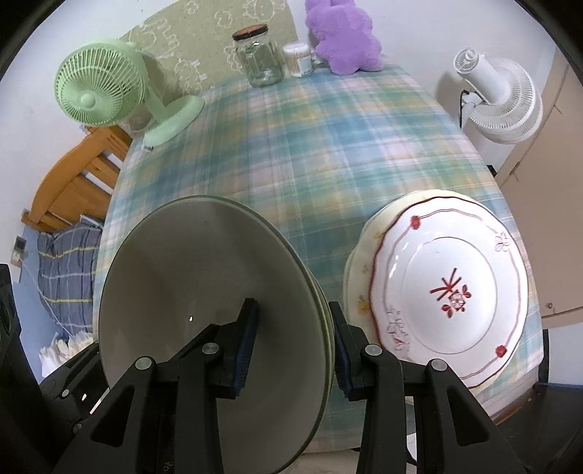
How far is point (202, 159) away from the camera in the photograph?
1.102 feet

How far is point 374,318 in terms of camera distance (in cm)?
15.9

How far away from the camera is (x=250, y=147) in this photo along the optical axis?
318 millimetres

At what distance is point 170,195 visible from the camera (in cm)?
32.5

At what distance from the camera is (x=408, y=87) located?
30.5cm

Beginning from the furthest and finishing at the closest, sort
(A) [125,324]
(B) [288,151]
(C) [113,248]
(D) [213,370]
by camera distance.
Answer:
(C) [113,248], (B) [288,151], (A) [125,324], (D) [213,370]

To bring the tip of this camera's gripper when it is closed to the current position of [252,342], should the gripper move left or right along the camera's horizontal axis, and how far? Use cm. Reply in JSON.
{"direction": "left", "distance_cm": 1.8}

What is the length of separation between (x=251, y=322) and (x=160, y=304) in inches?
2.57

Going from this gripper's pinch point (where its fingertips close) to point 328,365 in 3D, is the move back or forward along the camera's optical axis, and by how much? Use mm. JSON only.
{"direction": "back", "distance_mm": 61}

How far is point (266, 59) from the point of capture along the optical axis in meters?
0.32

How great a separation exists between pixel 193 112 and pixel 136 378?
511 mm

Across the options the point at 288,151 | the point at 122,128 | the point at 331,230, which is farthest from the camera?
the point at 122,128

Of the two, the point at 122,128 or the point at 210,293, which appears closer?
the point at 210,293

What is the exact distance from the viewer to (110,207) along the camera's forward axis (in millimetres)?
370

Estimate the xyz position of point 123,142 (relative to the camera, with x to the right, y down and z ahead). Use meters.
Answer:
(-0.500, -0.323, 0.478)

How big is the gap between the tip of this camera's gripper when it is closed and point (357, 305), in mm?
70

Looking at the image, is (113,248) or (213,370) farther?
(113,248)

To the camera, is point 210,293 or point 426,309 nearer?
point 210,293

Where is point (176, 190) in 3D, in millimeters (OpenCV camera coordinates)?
(-185, -97, 325)

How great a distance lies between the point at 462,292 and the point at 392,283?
8.1 cm

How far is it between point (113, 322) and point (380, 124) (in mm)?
382

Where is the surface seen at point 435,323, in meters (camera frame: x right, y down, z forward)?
(0.131, 0.066, 0.165)

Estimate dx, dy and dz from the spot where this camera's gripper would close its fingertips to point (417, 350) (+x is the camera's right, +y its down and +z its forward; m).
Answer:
(0.107, 0.049, 0.025)

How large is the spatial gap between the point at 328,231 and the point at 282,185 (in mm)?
88

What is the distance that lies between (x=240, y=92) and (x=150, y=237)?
451 millimetres

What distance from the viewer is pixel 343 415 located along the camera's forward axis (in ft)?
0.57

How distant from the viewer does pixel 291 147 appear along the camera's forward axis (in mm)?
299
